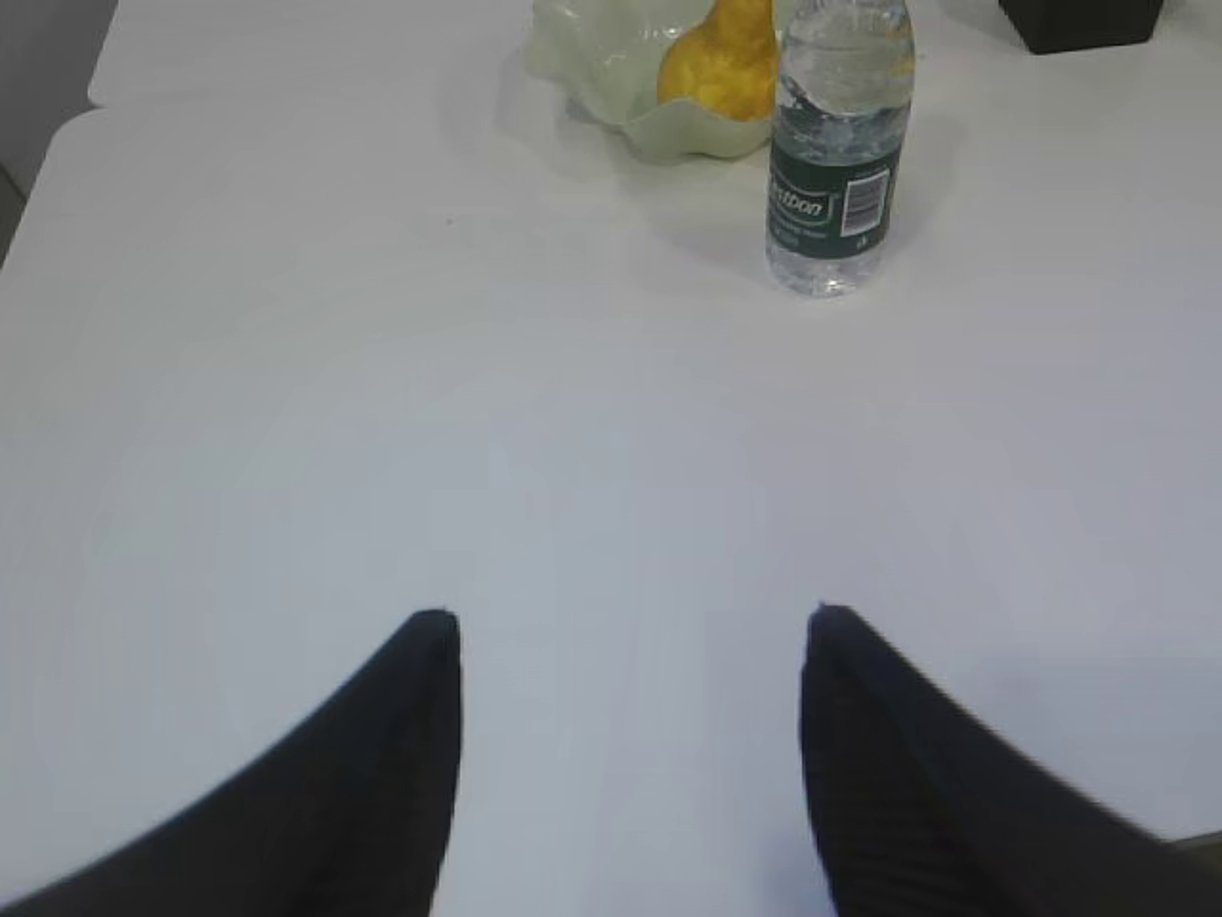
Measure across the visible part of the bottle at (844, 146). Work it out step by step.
Actual size ≈ 5.6 cm
Opposite edges: (772, 139), (900, 152)
Size in pixels = √((900 - 772)² + (152 - 139)²) = 129 px
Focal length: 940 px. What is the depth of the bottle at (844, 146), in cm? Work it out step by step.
Distance from the camera = focal length · actual size / size in pixels = 940 · 5.6 / 129 = 40.8 cm
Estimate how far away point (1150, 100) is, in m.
0.552
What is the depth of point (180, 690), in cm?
37.5
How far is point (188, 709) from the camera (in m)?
0.370
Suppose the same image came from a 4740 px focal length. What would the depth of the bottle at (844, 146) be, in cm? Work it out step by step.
Distance from the camera = focal length · actual size / size in pixels = 4740 · 5.6 / 129 = 205.8 cm
